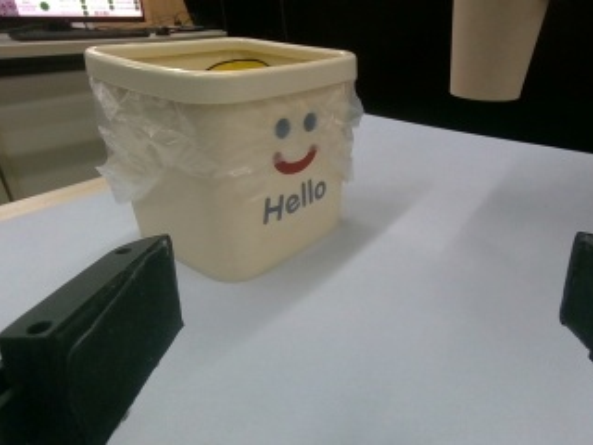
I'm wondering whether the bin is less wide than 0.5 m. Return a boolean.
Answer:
true
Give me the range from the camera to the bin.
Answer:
It's roughly 0.238 m from the lens.
